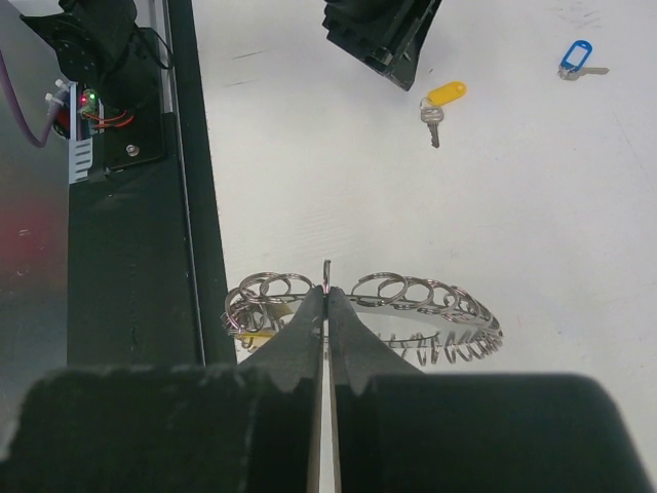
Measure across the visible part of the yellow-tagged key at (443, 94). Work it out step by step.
Physical span ≈ 4.5 cm
Edges: (430, 101), (464, 84)
Span in the image = sqrt((464 - 430)^2 + (101 - 84)^2) = 38 px
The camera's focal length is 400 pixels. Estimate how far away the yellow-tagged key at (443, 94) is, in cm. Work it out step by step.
Distance from the camera = focal length * physical span / span in the image = 400 * 4.5 / 38 = 47.4 cm
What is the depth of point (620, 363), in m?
0.356
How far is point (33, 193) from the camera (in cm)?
45.1
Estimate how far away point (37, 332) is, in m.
0.399
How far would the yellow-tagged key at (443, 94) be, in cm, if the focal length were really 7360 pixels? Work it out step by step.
Distance from the camera = focal length * physical span / span in the image = 7360 * 4.5 / 38 = 871.6 cm
